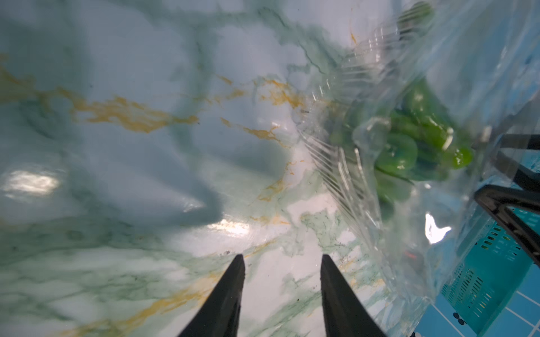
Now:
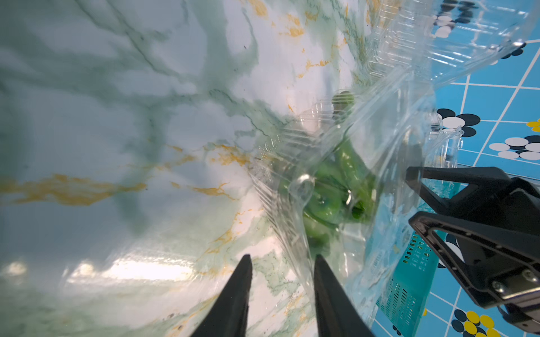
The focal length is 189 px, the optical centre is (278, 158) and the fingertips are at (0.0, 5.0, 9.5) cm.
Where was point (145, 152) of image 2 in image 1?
[194, 81]
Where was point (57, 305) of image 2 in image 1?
[132, 222]
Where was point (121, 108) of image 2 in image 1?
[168, 27]
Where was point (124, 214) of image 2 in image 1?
[180, 148]
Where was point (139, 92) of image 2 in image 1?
[185, 7]
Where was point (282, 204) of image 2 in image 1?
[340, 155]
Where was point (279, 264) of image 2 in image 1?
[331, 225]
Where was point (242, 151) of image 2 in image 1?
[295, 90]
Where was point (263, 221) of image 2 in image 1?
[316, 176]
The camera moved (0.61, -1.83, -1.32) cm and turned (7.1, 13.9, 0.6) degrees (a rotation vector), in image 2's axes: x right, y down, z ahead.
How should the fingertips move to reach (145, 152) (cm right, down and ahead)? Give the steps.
In image 1: (194, 81)
Lens distortion: small, but non-square pixels can throw off triangulation
Depth by eye ≈ 8.7 cm
Right of the camera = (x − centre x) × depth ÷ focal length = (145 − 278) × 8.7 ÷ 189 = -6.1 cm
Down from the camera = (y − centre y) × depth ÷ focal length = (152 − 158) × 8.7 ÷ 189 = -0.3 cm
From the fingertips = (right, down, depth) − fingertips = (-6.1, -0.3, 8.7) − (0.0, 5.0, 9.5) = (-6.1, -5.3, -0.8) cm
Is that point where the fingertips would close? no
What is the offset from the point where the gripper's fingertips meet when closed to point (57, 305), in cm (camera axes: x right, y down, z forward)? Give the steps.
In image 1: (132, 222)
Lens distortion: small, but non-square pixels can throw off triangulation
Depth by eye ≈ 7.7 cm
Right of the camera ≈ -9.0 cm
Down from the camera ≈ 5.6 cm
From the fingertips = (right, down, depth) − fingertips = (-9.0, 5.6, 7.7) − (0.0, 5.0, 9.5) = (-9.0, 0.6, -1.8) cm
Is that point where the fingertips would close? no
